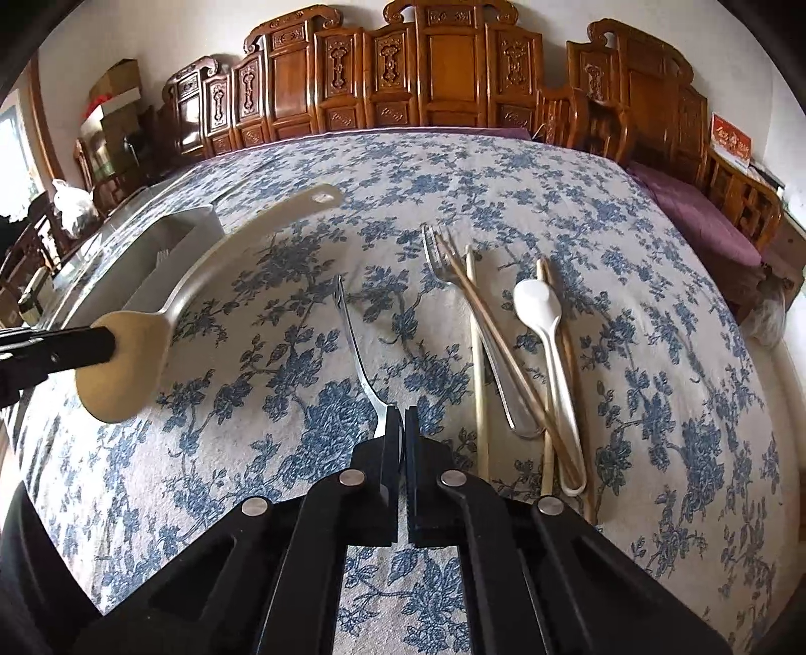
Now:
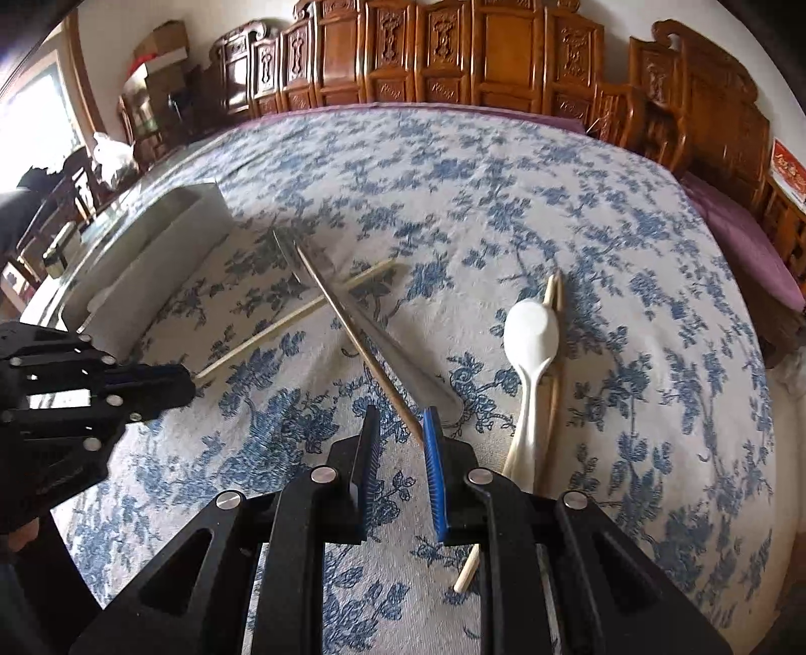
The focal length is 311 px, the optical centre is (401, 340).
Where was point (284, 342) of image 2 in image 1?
[320, 341]
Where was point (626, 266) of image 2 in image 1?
[595, 246]
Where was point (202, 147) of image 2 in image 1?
[168, 186]
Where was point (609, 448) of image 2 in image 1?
[619, 381]
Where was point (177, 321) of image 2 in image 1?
[193, 341]
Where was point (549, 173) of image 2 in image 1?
[514, 178]
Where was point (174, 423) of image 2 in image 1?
[213, 438]
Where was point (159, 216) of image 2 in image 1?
[150, 246]
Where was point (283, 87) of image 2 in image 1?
[236, 123]
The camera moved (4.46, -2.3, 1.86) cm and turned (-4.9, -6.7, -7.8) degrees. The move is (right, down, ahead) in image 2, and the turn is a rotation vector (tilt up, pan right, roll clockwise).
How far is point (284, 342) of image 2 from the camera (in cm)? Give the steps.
Match in image 1: (320, 341)
Lens distortion: small
With the camera's turn undone = (320, 341) rotated by (4.9, 6.7, 7.8) degrees = (360, 306)
Parallax in x = 360 - 284 = 76 px
Pixels from centre = 360 - 401 = -41 px
Depth = (focal length × move right - pixels from centre × move ahead) / parallax = (311 × 4.46 - (-41) × 1.86) / 76 = (1387.06 - (-76.26)) / 76 = 1463.32 / 76 = 19.3 cm
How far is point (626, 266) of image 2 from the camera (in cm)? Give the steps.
Match in image 1: (595, 246)
Lens distortion: too large to triangulate
Depth ≈ 19.7 cm
